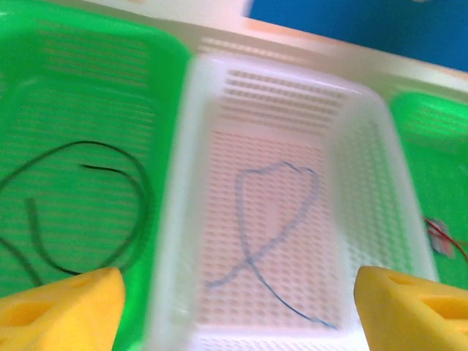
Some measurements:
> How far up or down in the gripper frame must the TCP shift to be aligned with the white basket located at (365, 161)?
7.5 cm down
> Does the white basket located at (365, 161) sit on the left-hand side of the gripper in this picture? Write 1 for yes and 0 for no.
0
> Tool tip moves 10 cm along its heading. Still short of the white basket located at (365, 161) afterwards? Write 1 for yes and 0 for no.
1
